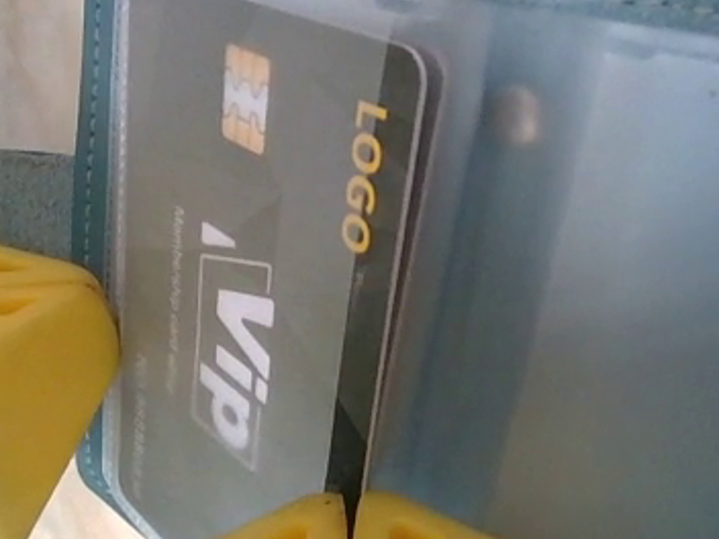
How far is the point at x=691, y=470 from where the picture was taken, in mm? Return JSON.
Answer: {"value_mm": 71}
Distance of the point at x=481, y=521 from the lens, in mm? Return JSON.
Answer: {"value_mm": 89}
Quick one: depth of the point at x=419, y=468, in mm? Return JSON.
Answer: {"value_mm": 93}
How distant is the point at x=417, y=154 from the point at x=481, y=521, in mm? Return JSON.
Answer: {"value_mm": 41}
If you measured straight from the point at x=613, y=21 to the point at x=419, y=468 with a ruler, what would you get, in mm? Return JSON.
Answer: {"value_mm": 52}
